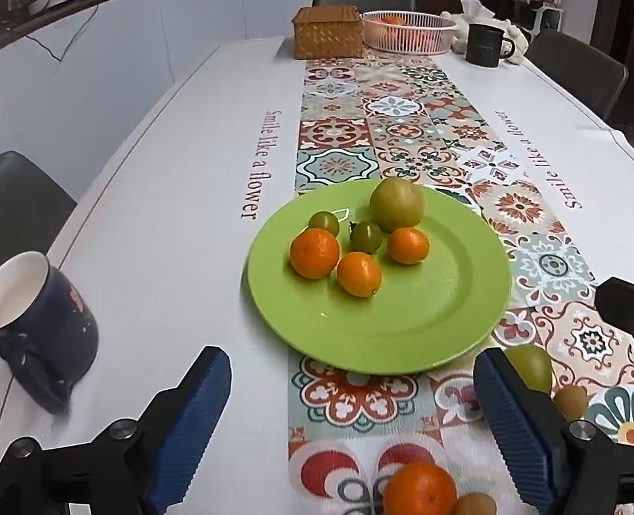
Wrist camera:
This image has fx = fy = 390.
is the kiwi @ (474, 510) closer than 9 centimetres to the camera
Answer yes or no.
no
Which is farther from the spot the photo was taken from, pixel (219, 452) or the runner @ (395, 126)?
The runner @ (395, 126) is further.
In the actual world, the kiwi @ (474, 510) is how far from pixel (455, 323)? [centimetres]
Roughly 13.8 centimetres.
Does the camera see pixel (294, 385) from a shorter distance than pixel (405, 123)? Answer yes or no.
yes
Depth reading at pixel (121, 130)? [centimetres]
The depth is 131.4 centimetres.
